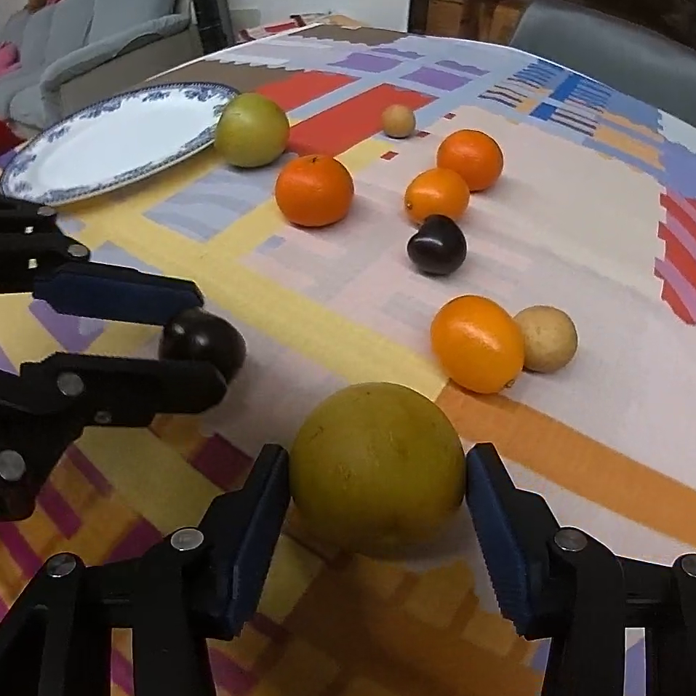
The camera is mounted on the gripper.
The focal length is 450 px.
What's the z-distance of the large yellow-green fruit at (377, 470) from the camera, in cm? Depth: 10 cm.
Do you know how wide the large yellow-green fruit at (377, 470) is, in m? Maybe 0.04 m.
